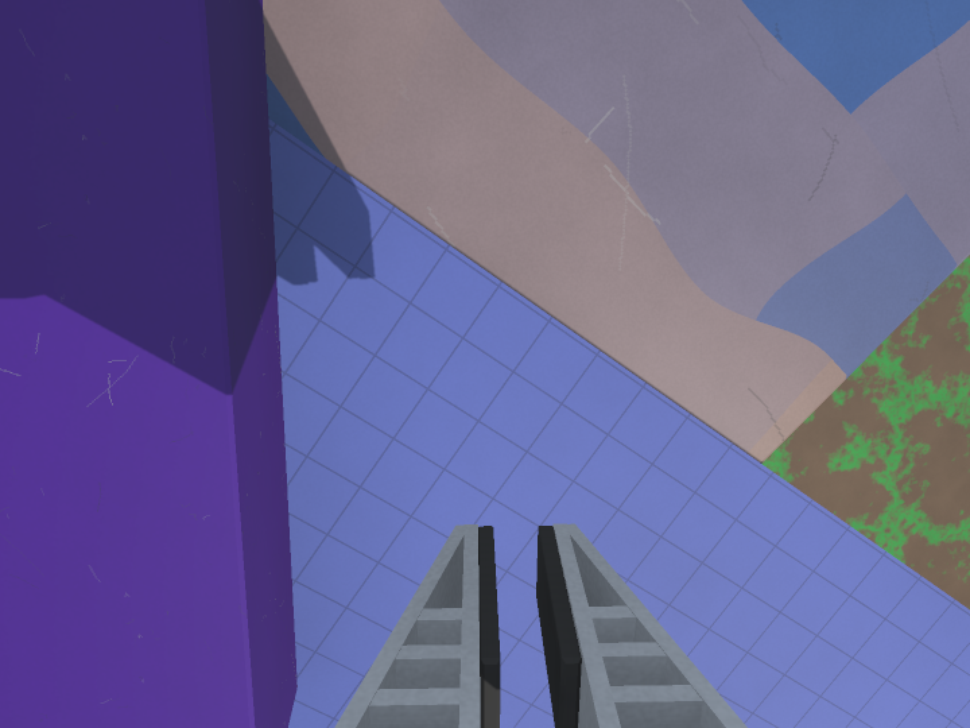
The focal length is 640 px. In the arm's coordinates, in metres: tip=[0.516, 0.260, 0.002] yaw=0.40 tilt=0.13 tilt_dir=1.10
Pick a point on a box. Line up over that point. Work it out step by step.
Box: pixel (140, 371)
Spot straight below the gripper: (475, 434)
Gap right in the image ≈ -0.062 m
Gap up in the image ≈ 0.031 m
Image right, in the arm's axes = (cos(yaw), sin(yaw)) = (cos(0.40), sin(0.40)) = (0.921, 0.389)
Image up, in the arm's axes = (-sin(yaw), cos(yaw)) = (-0.389, 0.921)
Move = gap right × image right + gap up × image up = -0.062 × (0.921, 0.389) + 0.031 × (-0.389, 0.921) = (-0.069, 0.004) m
New position = tip + move = (0.516, 0.260) + (-0.069, 0.004) = (0.447, 0.264) m
Distance to move = √((-0.069)² + 0.004²) = 0.069 m
Already lined up (within 0.02 m)? 0.069 ≥ 0.02, so no
